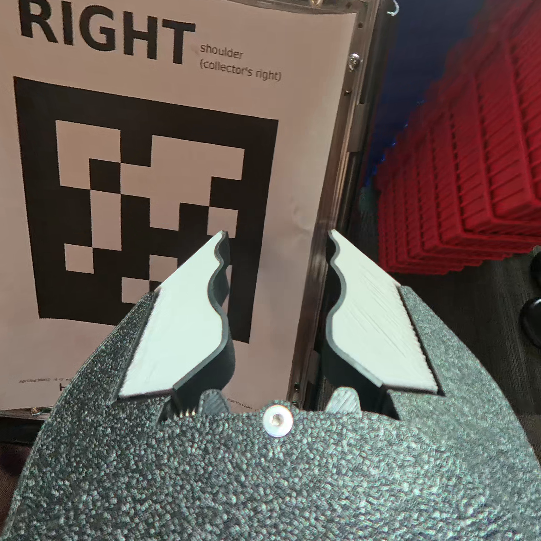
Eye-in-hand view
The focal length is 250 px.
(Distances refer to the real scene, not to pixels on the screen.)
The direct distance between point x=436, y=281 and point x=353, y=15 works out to 128.4 centimeters.
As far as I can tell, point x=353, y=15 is 12.2 centimeters from the camera.
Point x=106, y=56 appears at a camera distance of 13.6 centimeters.
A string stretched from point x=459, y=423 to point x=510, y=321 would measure 150.3 centimeters.
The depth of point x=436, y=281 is 116.2 centimeters.
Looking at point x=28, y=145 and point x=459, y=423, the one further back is point x=28, y=145.
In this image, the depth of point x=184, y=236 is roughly 16.6 centimeters.
